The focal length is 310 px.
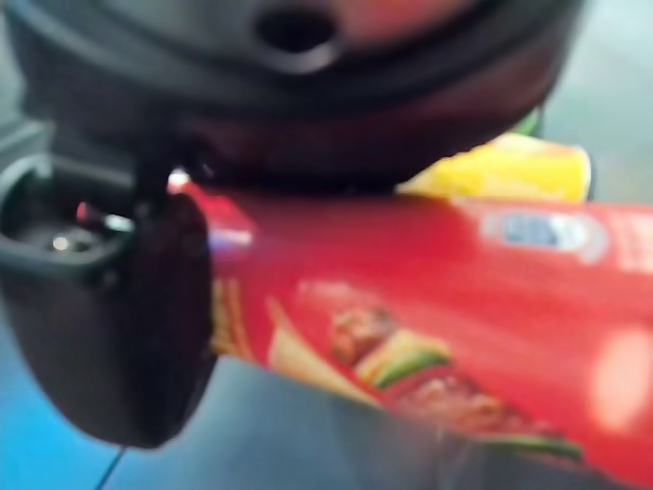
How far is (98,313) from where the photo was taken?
0.198 ft

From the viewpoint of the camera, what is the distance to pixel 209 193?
91 mm

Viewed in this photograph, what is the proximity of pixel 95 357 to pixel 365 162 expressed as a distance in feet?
0.23

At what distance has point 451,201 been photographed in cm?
8.3

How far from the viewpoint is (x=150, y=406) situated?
0.08m

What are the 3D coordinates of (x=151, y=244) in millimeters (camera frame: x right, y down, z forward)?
(-34, -3, 62)

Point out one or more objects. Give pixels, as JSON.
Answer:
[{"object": "red can", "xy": [429, 317]}]

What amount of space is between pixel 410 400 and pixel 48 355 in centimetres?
8.3

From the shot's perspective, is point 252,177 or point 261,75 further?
point 252,177

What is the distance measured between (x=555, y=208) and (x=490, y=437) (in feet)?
0.18

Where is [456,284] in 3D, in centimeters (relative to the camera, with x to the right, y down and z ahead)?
(2.9, 0.6, 6.9)

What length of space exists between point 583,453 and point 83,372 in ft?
0.36

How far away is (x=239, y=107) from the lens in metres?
0.05

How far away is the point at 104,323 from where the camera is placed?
6.2cm

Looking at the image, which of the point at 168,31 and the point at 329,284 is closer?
the point at 168,31

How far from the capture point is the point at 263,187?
0.279ft

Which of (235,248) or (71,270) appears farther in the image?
(235,248)

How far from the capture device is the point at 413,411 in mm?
78
